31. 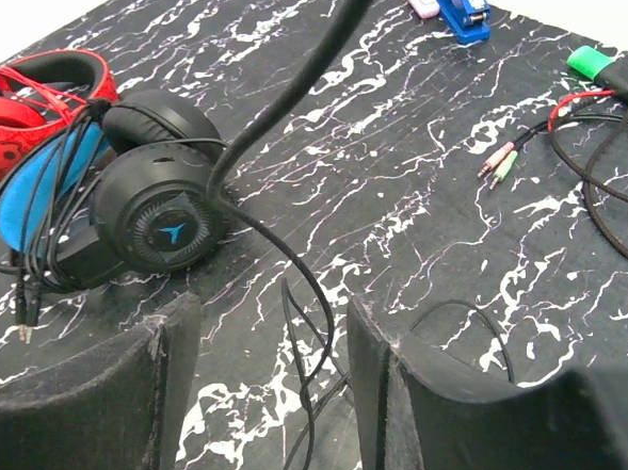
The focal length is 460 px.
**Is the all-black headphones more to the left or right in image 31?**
left

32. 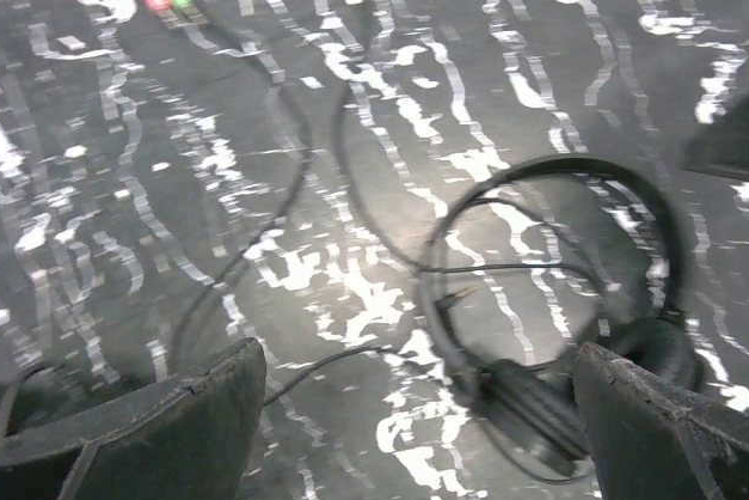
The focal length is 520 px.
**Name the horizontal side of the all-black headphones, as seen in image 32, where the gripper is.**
left

